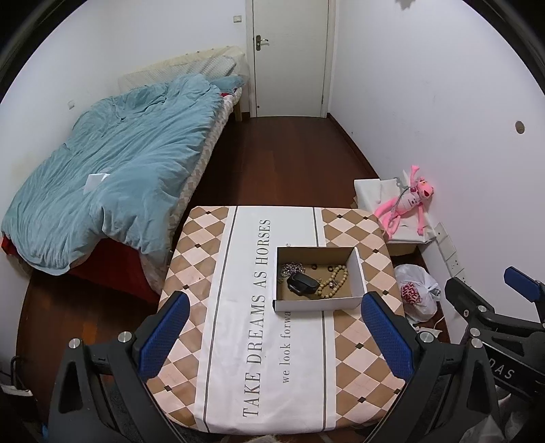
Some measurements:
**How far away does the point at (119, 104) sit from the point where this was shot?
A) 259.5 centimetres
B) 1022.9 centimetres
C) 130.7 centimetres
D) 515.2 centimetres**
C

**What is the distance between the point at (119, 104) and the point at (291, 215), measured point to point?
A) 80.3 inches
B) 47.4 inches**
A

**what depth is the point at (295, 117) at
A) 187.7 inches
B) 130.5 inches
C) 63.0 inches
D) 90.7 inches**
D

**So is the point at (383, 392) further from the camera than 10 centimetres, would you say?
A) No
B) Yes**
B

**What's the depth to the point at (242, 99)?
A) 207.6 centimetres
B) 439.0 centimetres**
A

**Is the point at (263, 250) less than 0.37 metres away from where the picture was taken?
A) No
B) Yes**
A

